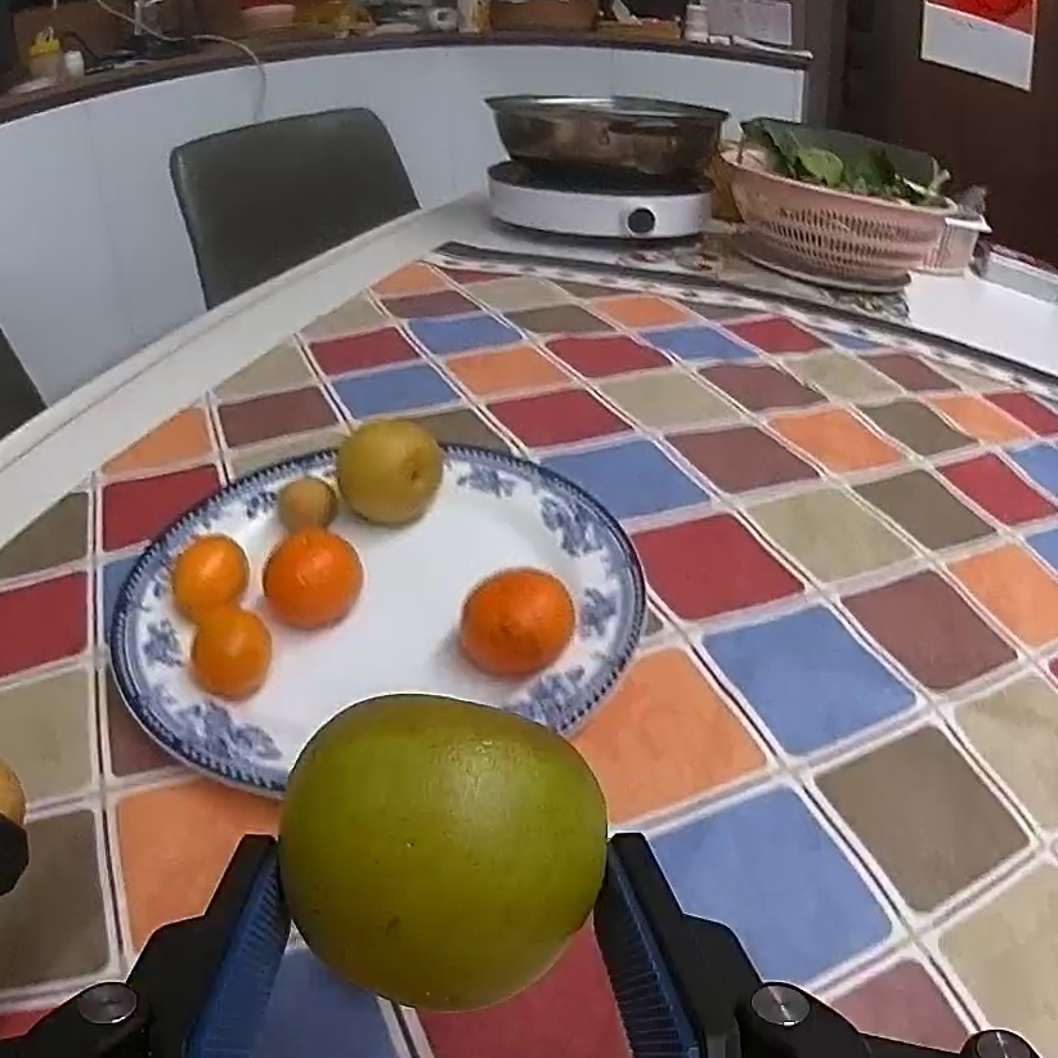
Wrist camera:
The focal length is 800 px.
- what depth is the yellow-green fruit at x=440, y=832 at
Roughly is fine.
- 98 mm
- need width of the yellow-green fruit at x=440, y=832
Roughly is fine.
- 45 mm
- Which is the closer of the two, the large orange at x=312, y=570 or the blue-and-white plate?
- The large orange
